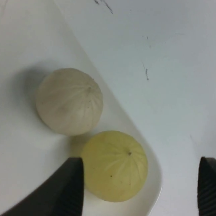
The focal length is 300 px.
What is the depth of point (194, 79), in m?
0.392
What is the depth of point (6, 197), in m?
0.176
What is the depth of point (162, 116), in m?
0.315
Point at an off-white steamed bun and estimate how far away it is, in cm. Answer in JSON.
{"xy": [69, 101], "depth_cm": 20.5}
